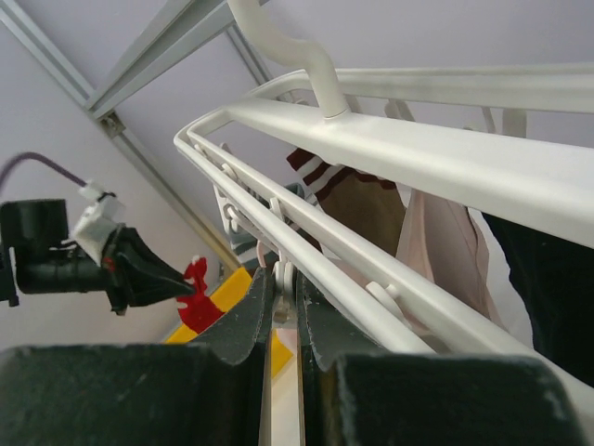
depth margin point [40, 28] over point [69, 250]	154 mm.
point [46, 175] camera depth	656 mm.
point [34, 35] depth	585 mm.
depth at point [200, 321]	525 mm.
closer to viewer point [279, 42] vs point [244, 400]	Point [244, 400].
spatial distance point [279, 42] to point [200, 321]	466 mm.
